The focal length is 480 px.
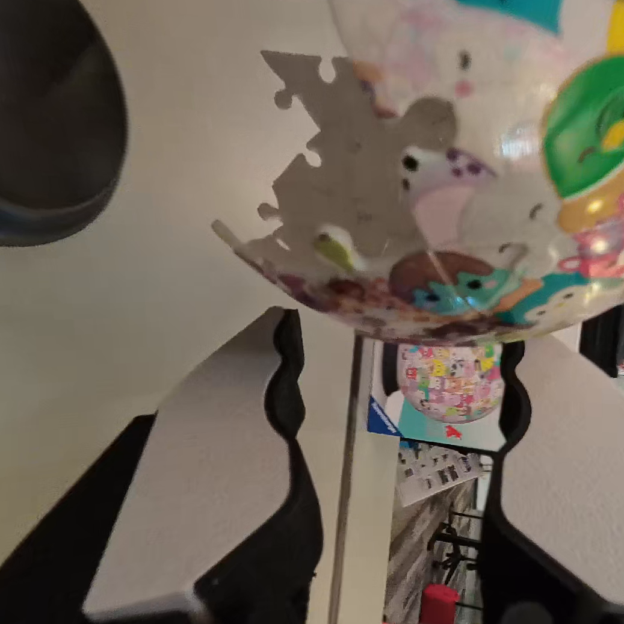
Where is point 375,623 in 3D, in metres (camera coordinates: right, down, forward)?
(0.080, 0.374, 0.542)

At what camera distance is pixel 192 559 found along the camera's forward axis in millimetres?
66

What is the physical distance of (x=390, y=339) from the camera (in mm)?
88

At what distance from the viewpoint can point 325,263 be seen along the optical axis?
0.070 m

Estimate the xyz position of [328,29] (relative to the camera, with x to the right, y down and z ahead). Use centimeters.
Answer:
(1.7, -17.4, 32.5)

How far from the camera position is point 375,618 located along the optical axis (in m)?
0.542

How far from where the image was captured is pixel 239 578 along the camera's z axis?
6.4 centimetres

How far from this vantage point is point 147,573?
6.5 cm

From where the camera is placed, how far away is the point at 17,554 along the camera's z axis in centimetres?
7.1

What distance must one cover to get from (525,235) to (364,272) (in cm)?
2.2

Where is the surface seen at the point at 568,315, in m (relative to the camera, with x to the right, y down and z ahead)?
(0.041, 0.001, 0.070)

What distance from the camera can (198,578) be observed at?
2.50 inches

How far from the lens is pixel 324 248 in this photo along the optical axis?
0.068m
